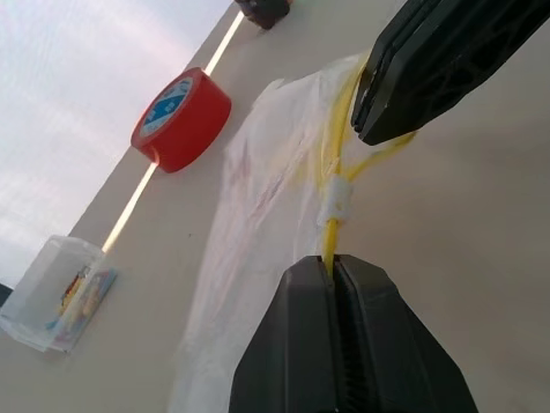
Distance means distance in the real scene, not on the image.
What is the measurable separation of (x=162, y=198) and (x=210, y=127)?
0.309ft

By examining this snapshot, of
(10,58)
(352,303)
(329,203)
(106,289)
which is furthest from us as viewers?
(10,58)

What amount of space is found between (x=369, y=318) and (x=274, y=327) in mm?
15

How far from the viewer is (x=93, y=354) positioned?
403mm

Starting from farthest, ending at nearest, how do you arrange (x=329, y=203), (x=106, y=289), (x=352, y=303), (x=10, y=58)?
(x=10, y=58), (x=106, y=289), (x=329, y=203), (x=352, y=303)

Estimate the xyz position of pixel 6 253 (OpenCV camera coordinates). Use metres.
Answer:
(-0.467, 0.083, 0.793)

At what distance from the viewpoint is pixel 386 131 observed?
152 millimetres

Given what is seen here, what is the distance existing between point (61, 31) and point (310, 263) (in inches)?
33.64

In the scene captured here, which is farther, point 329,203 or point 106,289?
point 106,289

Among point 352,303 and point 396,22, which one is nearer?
point 352,303

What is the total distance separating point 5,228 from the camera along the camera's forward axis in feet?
2.58

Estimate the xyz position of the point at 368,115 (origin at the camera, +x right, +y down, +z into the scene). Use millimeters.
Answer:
(30, -30, 151)

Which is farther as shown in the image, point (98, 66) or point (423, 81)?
point (98, 66)

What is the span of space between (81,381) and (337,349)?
1.282 ft

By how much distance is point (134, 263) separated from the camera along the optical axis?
0.46 meters

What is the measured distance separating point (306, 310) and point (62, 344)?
0.42 m

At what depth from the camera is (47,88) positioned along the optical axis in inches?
31.32

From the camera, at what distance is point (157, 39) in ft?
2.97

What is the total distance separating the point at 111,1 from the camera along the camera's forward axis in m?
0.84

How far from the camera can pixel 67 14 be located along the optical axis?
0.80m

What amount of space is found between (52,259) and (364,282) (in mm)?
485

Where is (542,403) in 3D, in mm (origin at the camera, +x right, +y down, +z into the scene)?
(88, 65, 143)

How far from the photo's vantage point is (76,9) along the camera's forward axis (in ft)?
2.63
